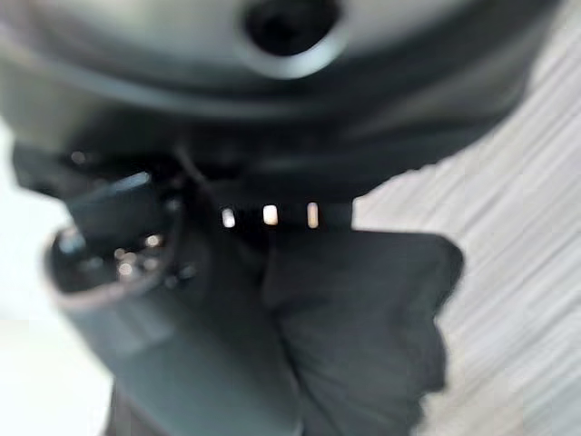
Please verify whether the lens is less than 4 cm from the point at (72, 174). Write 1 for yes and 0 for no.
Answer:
0
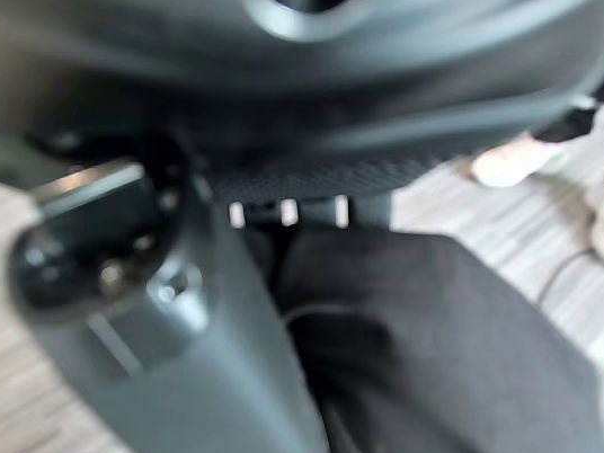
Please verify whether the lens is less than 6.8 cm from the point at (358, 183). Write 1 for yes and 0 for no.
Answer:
0
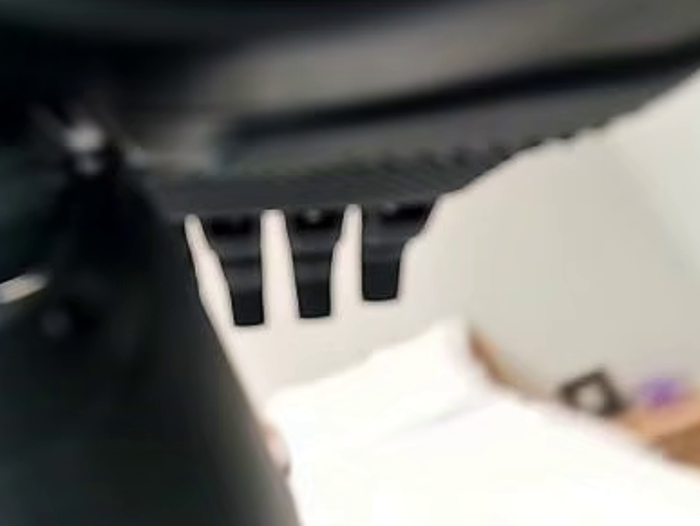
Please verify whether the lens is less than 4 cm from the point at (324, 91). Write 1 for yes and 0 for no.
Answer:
0
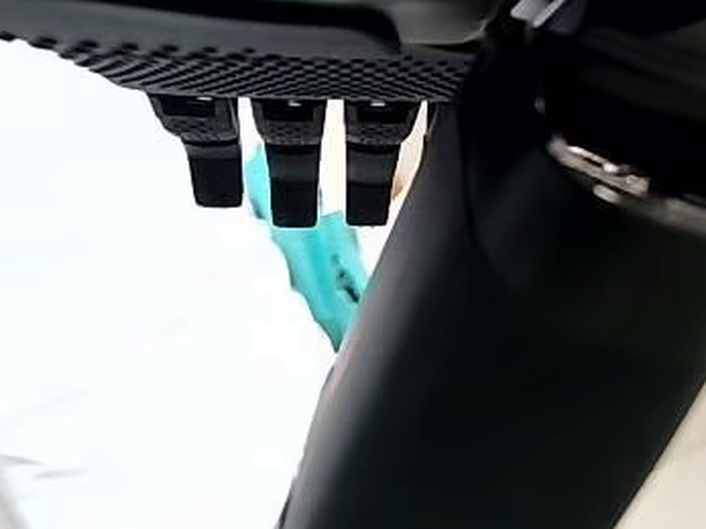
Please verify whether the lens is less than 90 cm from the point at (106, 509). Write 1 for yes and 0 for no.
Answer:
1
